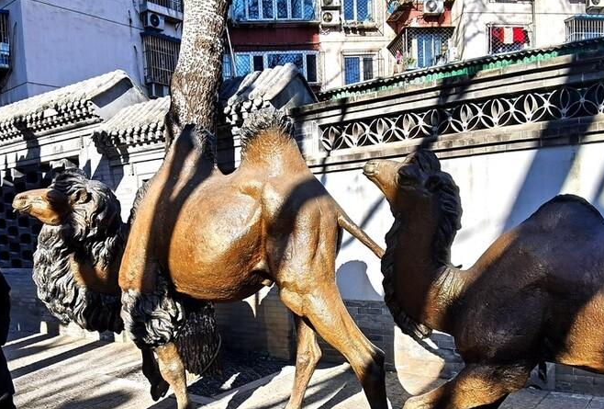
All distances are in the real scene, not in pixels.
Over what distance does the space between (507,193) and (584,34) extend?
1833 centimetres

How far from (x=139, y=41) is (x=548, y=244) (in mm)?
20686

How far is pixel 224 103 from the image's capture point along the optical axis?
21.6ft

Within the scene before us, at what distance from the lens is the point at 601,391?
4.73 meters

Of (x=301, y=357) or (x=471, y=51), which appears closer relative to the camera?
(x=301, y=357)

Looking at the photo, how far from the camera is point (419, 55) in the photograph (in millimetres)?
22475

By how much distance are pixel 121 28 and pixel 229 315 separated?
16296 millimetres

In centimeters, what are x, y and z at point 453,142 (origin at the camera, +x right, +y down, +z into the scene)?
(149, -59, 534)

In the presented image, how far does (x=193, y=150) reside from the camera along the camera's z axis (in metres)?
4.01

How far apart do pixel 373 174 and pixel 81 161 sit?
652 cm

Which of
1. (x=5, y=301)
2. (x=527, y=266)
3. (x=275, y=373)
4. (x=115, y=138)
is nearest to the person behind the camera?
(x=527, y=266)

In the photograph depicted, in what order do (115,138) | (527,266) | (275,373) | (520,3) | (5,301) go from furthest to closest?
1. (520,3)
2. (115,138)
3. (275,373)
4. (5,301)
5. (527,266)

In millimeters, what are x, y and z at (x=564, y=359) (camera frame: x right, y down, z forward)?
(1162, 693, 2313)

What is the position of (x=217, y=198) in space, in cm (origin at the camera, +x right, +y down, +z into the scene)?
(-59, -3, 362)

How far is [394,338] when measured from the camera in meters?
5.66

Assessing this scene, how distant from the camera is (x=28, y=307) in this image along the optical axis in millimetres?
8626

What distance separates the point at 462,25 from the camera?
69.6ft

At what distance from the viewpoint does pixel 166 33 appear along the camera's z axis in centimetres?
2139

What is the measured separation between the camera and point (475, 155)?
530 centimetres

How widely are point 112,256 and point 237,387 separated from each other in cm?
208

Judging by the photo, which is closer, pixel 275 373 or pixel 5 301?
pixel 5 301

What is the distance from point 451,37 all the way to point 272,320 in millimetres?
18669

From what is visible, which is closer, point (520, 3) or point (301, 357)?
point (301, 357)
